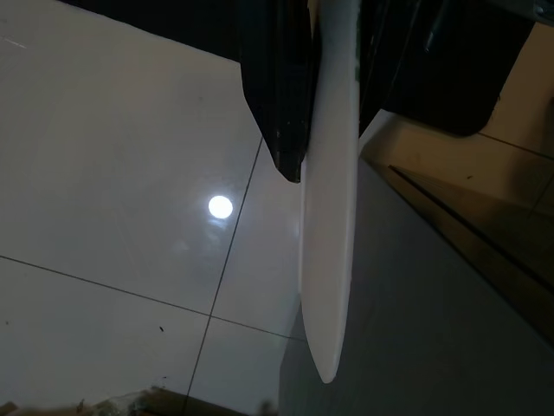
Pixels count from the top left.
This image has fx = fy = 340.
Q1. From this vantage point, how far off is the point at (236,241) (cm)?
A1. roughly 60.3 centimeters

Q2. Determine the additional camera distance of the point at (197,401) over the point at (254,155). (Unit: cm)
A2. roughly 14.5 centimeters

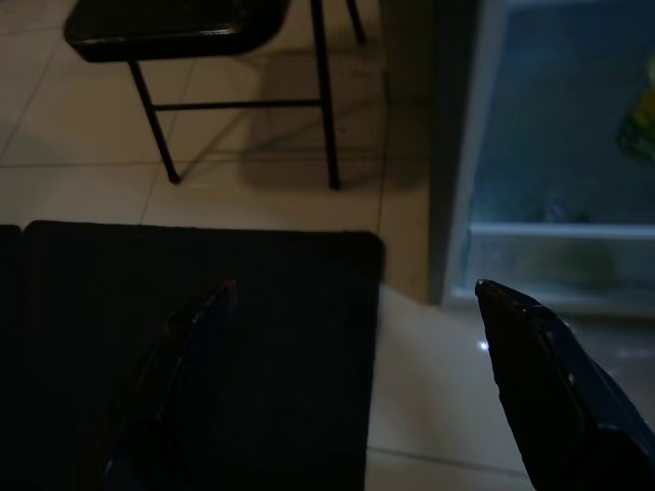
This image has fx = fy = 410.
Q3. From this vantage point, how far off is the point at (356,209) (cm)?
A3. roughly 76.4 centimeters

Q4. Determine the additional camera distance of the point at (258,142) over the point at (411,285). (Unit: cm)
A4. roughly 20.3 centimeters

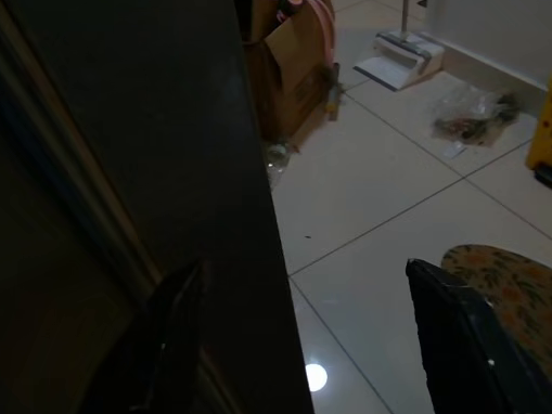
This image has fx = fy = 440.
Q5. From this vantage point, how far off is the point at (489,221) (cm)?
A5. roughly 87.6 centimeters

Q6. Determine the additional camera distance of the point at (438,18) over the point at (543,198). (Unit: cm)
A6. roughly 24.7 centimeters

